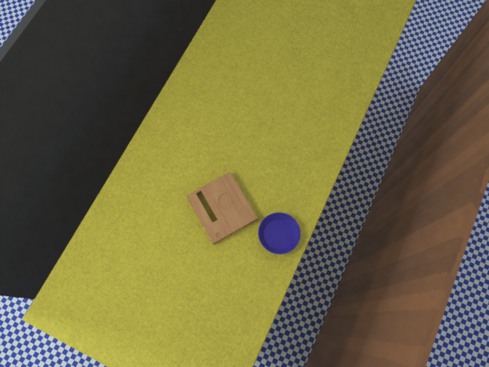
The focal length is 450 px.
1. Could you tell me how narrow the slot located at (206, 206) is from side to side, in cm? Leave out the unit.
1.6
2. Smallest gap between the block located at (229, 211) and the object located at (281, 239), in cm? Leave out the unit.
1.3
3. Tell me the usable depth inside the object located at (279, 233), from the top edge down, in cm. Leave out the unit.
1.7
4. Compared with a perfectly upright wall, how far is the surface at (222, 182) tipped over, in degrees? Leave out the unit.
90
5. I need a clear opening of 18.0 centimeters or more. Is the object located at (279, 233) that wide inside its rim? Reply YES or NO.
NO.
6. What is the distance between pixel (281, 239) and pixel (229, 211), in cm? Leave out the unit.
15.9
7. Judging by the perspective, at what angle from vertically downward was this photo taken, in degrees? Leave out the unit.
17
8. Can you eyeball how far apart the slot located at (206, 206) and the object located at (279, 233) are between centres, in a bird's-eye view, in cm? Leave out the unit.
20.6
